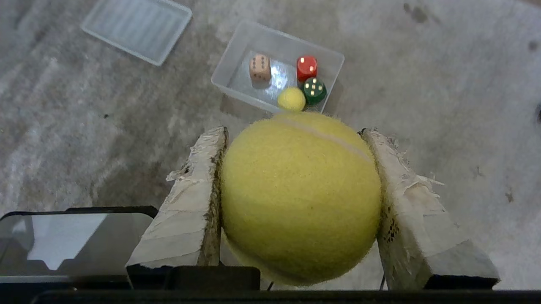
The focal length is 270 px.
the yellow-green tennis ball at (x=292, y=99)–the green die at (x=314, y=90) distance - 5.7 cm.
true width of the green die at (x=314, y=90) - 5.1 cm.
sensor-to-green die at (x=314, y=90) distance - 61.8 cm.
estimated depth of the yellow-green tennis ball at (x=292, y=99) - 61.2 cm.
